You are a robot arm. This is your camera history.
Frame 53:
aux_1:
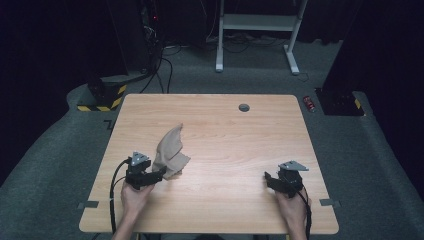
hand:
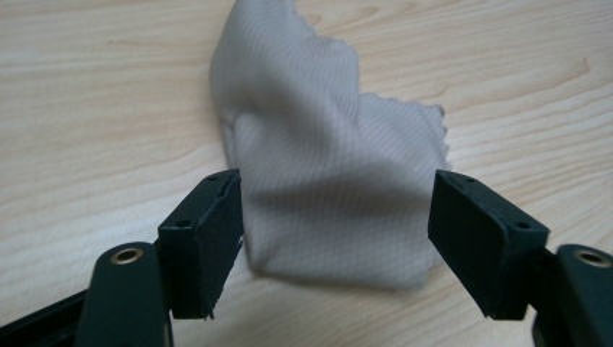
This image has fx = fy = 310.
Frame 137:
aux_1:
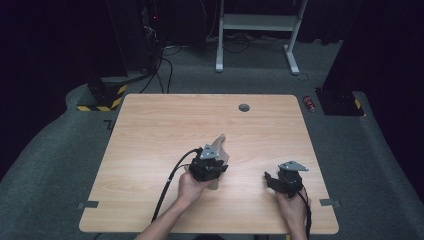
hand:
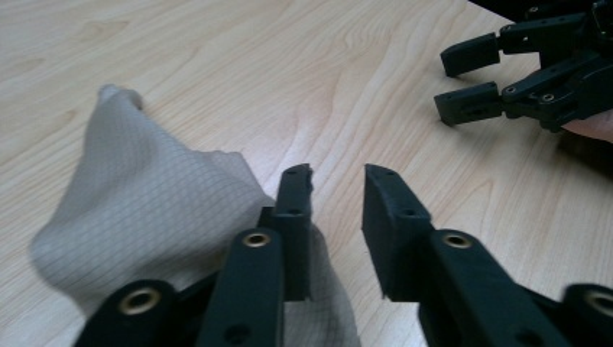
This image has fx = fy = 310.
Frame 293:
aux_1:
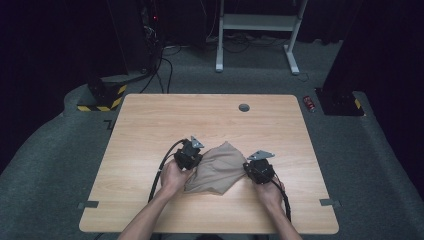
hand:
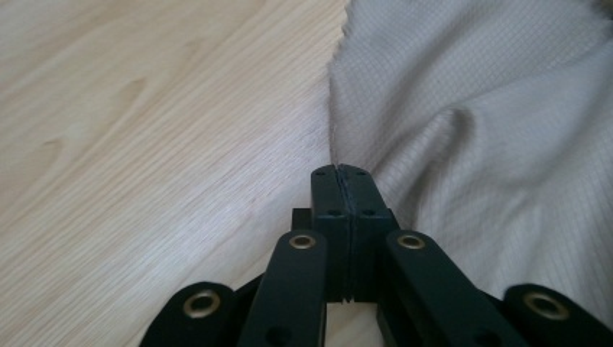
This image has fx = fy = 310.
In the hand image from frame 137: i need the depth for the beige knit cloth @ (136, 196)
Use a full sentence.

The camera sees the beige knit cloth @ (136, 196) at a depth of 13.0 cm.

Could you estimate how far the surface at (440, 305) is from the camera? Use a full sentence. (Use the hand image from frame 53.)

The camera sees the surface at (440, 305) at a depth of 13.1 cm.

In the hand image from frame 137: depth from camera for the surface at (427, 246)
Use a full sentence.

Looking through the camera, the surface at (427, 246) is about 7.1 cm away.

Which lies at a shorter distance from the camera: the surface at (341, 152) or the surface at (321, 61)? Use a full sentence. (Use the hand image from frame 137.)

The surface at (341, 152) and the surface at (321, 61) differ in depth, and the closer of them is the surface at (341, 152).

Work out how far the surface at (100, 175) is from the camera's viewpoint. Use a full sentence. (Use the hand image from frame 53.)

From where the picture was taken, the surface at (100, 175) is about 14.6 cm away.

